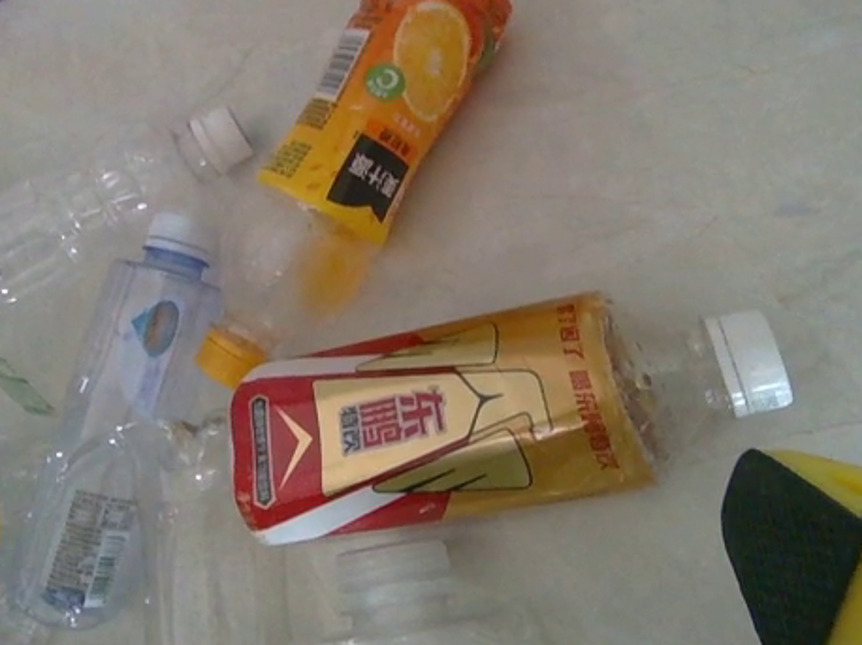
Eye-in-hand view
1. For someone standing behind the camera and facing the same way, is the orange juice bottle seen at (394, 91) to their right or left of the blue cap seen at (181, 232)?
right
2. Does reaching the blue cap seen at (181, 232) with the camera take a longer move than reaching the crushed red-and-gold bottle seen at (450, 420)?
yes
3. If a reach ended at the blue cap seen at (181, 232) instead of the crushed red-and-gold bottle seen at (450, 420), which way must the arm go to fix it, left or right?
right
4. If a point cloud filter discards everything beyond a cutoff distance, which of the crushed red-and-gold bottle seen at (450, 420) or the blue cap seen at (181, 232) could survive while the other is cut?
the crushed red-and-gold bottle
